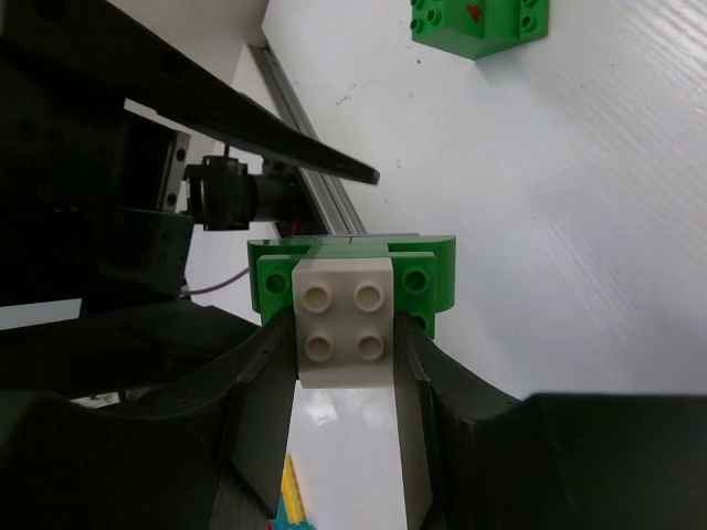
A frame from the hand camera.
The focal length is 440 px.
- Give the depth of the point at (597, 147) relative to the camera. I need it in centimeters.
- about 27.0 centimeters
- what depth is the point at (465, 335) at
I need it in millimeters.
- about 366 millimeters
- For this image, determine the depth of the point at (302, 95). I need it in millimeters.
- about 566 millimeters
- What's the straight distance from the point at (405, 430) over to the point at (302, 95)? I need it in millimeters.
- about 540 millimeters
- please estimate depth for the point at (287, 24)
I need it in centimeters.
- about 58.8 centimeters
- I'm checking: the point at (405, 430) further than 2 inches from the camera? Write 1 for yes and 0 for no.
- 1
